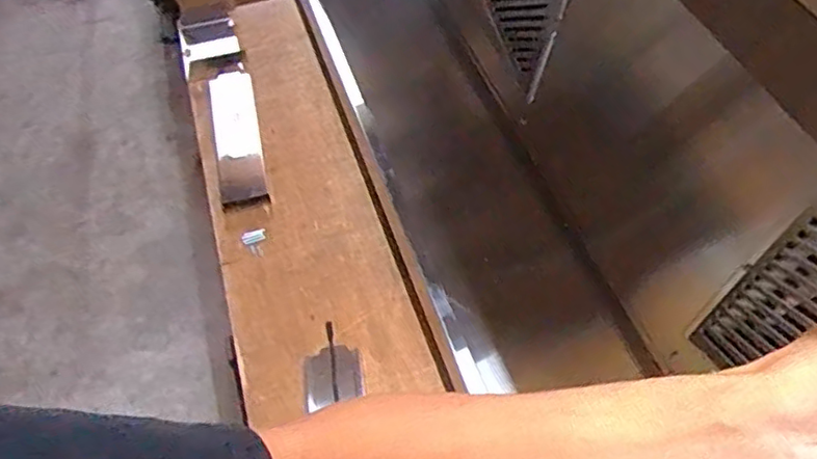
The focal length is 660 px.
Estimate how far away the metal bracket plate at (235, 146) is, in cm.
110.8
